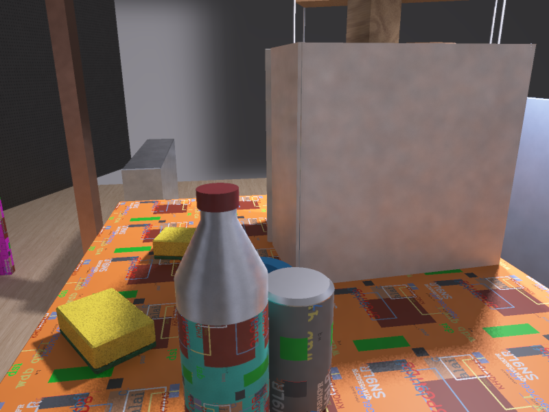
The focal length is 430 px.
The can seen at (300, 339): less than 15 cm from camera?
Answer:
nope
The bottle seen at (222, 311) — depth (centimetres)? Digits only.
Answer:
29.3
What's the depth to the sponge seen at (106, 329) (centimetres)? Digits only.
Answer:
46.0
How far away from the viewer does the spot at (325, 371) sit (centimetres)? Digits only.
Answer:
37.7
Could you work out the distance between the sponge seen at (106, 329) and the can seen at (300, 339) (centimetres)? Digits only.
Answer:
22.9
